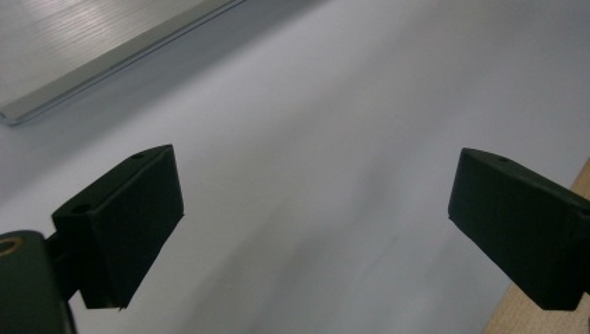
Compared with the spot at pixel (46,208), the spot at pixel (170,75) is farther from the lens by 4.8 centimeters.
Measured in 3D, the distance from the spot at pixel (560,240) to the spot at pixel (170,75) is 20.2 centimeters.
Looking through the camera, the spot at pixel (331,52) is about 20.4 centimeters away.
